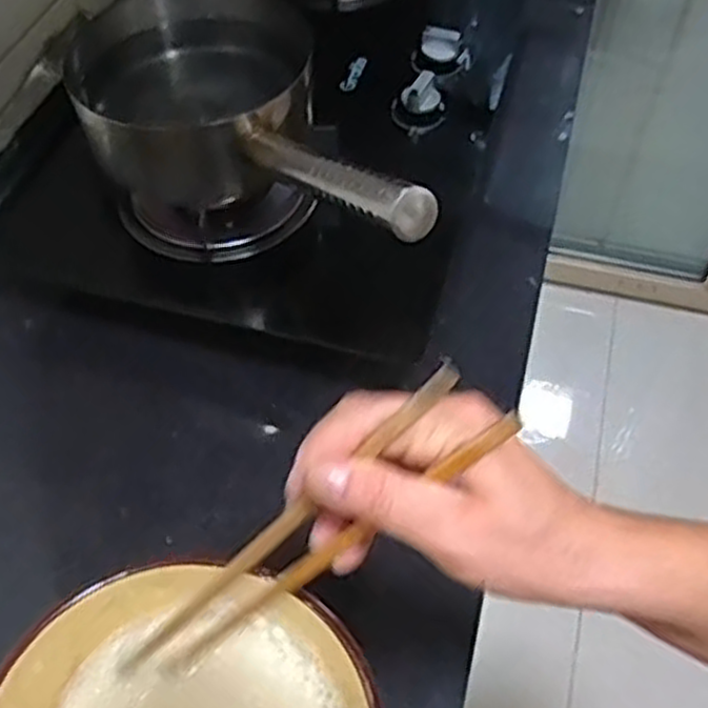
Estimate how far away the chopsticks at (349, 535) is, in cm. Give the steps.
Edges: (167, 667), (513, 412)
Physical size ~ 18.5 cm
Apparent size = sqrt((513 - 167)**2 + (667 - 412)**2) = 430 px
Focal length ~ 810 px
Distance from the camera = focal length * physical size / apparent size = 810 * 18.5 / 430 = 34.8 cm
